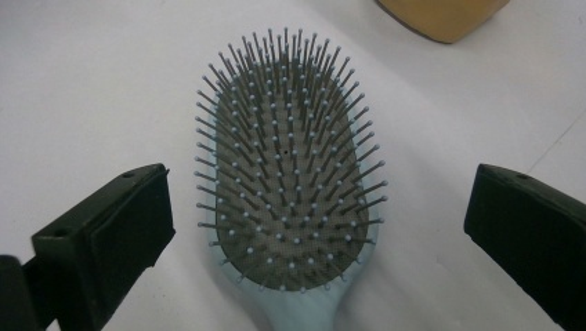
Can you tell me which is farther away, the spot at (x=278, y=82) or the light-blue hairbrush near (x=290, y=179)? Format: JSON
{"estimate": "spot at (x=278, y=82)"}
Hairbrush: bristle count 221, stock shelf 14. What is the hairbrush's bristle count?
221
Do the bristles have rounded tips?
Yes, the bristles have small rounded tips.
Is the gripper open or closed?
Open
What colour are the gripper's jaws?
The gripper's jaws are black.
